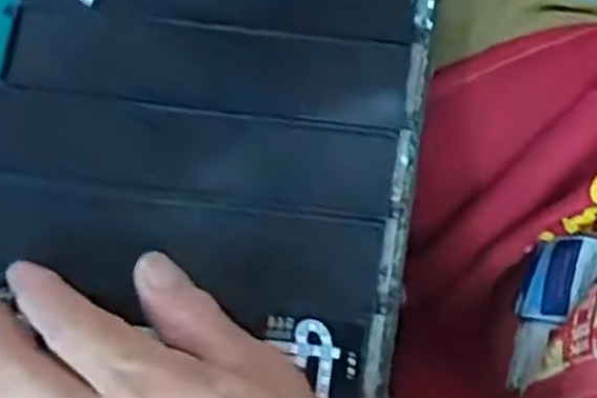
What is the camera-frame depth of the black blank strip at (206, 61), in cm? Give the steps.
Edge pixels: (9, 45), (404, 89)
Actual size across the line of sight ≈ 17.0 cm
Size in pixels = √((404 − 9)² + (89 − 45)²) = 397 px
Focal length ≈ 750 px
Distance from the camera = focal length × actual size ÷ size in pixels = 750 × 17.0 ÷ 397 = 32.1 cm
